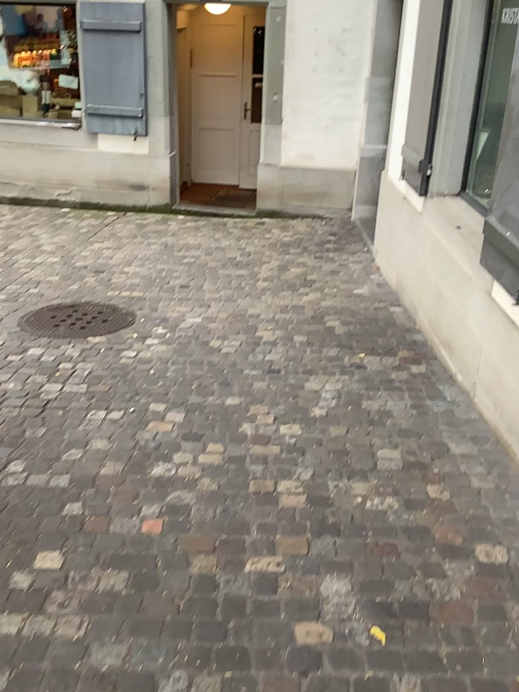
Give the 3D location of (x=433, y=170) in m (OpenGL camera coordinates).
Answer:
(1.07, 1.07, -4.75)

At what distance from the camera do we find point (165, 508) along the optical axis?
9.17 feet

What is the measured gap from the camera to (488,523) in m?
2.71

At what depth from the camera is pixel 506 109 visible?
3100 mm

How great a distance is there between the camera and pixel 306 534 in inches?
104

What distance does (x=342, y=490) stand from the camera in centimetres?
292

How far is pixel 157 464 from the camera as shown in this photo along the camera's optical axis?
310 centimetres

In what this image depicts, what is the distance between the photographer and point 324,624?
2.22 m

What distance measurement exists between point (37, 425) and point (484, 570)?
198cm

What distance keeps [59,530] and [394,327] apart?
8.79 ft

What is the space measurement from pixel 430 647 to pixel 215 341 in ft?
8.31

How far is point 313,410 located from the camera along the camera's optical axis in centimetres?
358

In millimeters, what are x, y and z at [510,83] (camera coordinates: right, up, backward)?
(991, 1038, -3075)

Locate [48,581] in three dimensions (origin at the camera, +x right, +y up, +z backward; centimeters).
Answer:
(-65, -73, -239)

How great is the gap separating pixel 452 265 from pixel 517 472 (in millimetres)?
1334

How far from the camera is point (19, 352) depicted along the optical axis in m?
4.25

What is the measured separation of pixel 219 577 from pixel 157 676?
442mm

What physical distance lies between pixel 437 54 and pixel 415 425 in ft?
8.18
